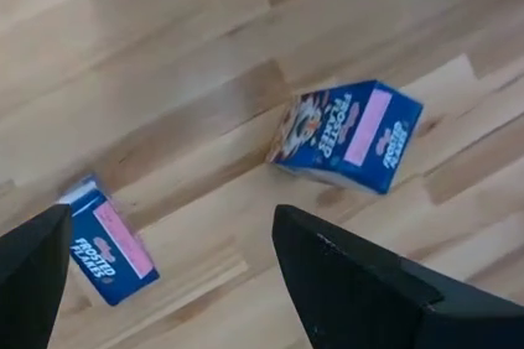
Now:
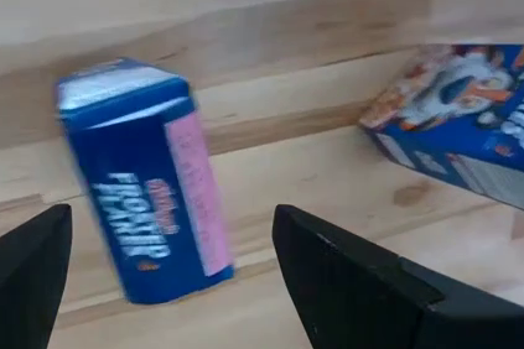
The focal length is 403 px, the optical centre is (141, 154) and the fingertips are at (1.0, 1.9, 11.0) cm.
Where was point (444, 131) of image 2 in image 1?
[298, 155]
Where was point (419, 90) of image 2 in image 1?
[288, 131]
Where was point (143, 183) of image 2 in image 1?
[91, 241]
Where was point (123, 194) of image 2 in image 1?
[84, 248]
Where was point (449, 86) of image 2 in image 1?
[299, 124]
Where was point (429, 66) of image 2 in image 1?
[292, 112]
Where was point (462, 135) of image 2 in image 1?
[305, 155]
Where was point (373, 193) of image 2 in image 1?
[301, 203]
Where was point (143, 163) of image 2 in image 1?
[91, 230]
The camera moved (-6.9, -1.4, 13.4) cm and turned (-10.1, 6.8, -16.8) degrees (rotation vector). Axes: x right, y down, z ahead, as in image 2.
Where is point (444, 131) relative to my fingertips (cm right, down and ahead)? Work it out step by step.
Match in image 1: (298, 155)
Lens distortion: small
With the camera's turn undone = (298, 155) rotated by (10.1, -6.8, 16.8) degrees = (250, 123)
Disparity in x = 250 - 444 = -194 px
Pixels from centre = 250 - 141 = 109 px
Depth = (focal length * move right - pixels from centre * move ahead) / disparity = (403 * (-6.9) - 109 * 13.4) / (-194) = (-2780.7 - 1460.6) / (-194) = -4241.3 / (-194) = 21.9 cm
Right of the camera ~ 16.7 cm
Down from the camera ~ -1.3 cm
Offset = (right, down, depth) - fingertips = (16.7, -1.3, 21.9) - (1.0, 1.9, 11.0) = (15.7, -3.2, 10.9) cm
Between the fingers? no
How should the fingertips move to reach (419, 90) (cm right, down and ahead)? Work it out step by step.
Match in image 1: (288, 131)
Lens distortion: small
With the camera's turn undone = (288, 131) rotated by (10.1, -6.8, 16.8) degrees = (249, 98)
Disparity in x = 249 - 419 = -170 px
Pixels from centre = 249 - 141 = 108 px
Depth = (focal length * move right - pixels from centre * move ahead) / disparity = (403 * (-6.9) - 108 * 13.4) / (-170) = (-2780.7 - 1447.2) / (-170) = -4227.9 / (-170) = 24.9 cm
Right of the camera ~ 17.4 cm
Down from the camera ~ -4.0 cm
Offset = (right, down, depth) - fingertips = (17.4, -4.0, 24.9) - (1.0, 1.9, 11.0) = (16.4, -5.9, 13.9) cm
Between the fingers? no
